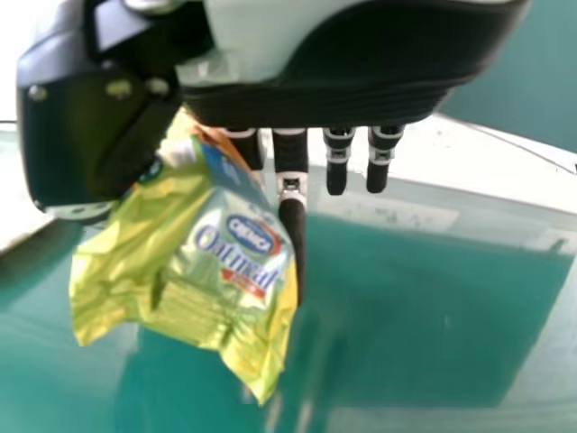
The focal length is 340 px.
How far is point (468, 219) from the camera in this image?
327 mm

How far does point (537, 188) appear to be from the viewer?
475 mm

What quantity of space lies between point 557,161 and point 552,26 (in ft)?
0.80

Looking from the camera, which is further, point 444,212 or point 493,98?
point 493,98

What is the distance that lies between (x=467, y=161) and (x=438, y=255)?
0.962 feet

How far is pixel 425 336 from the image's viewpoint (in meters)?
0.17

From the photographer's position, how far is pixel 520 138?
20.42 inches

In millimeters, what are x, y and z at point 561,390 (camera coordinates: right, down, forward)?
(136, 93, 137)

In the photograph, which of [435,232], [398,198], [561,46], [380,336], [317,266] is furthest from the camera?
[561,46]

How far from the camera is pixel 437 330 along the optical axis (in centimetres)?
17.1

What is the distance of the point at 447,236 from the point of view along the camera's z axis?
0.28m

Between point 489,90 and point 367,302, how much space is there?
49.0cm

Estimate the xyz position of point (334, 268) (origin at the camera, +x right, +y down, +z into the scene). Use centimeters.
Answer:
(1.7, 3.2, 21.1)

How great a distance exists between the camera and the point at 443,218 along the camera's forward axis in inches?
12.44

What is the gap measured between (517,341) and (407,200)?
0.666 ft

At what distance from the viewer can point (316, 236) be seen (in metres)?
0.24

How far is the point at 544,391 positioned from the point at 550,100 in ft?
1.86

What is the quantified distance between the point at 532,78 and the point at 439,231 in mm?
422

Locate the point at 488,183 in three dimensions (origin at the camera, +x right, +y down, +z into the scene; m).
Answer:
(0.270, -0.050, 0.467)

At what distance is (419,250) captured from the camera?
9.83 inches

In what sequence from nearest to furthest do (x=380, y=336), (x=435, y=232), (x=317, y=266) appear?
(x=380, y=336), (x=317, y=266), (x=435, y=232)

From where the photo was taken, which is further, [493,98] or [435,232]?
[493,98]

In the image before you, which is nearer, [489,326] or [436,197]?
[489,326]
